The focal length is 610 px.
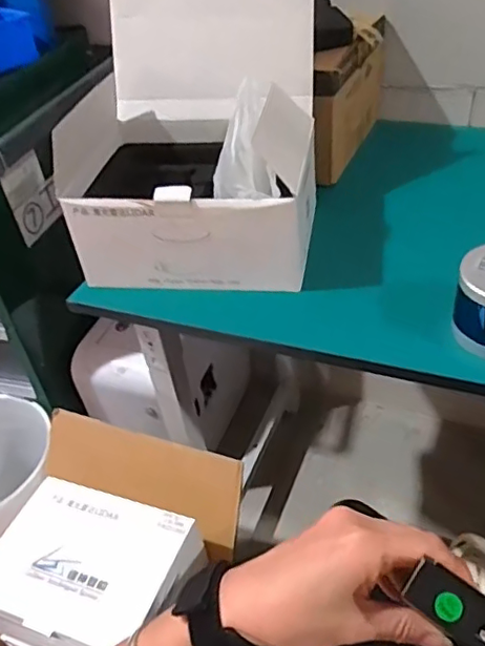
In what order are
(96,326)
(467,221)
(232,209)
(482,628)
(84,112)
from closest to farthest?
(482,628), (232,209), (84,112), (467,221), (96,326)

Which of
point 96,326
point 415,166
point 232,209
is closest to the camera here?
point 232,209

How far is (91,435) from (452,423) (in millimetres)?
898

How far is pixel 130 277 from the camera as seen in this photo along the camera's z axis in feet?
2.432

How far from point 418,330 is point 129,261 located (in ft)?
1.140

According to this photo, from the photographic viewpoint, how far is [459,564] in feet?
1.110

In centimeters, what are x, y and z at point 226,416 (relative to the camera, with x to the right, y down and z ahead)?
(-4.0, 23.2, 150.8)

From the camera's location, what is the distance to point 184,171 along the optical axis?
77.5cm

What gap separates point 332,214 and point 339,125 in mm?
137

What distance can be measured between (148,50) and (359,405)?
39.92 inches

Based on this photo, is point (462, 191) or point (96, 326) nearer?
point (462, 191)

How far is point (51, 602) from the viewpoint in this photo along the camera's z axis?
835 mm

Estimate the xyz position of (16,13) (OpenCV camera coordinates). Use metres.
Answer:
(-0.373, -0.511, 1.039)

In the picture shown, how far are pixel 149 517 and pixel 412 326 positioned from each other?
484mm

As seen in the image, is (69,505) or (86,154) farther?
(69,505)

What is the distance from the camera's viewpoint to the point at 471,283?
0.589 meters

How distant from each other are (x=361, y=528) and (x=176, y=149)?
1.940ft

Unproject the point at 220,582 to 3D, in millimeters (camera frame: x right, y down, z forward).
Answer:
(-13, 152, 354)

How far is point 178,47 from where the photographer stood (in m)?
0.758

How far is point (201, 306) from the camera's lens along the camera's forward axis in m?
0.751

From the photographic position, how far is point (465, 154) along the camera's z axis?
93.3 cm

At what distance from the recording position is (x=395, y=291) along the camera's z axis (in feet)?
2.353
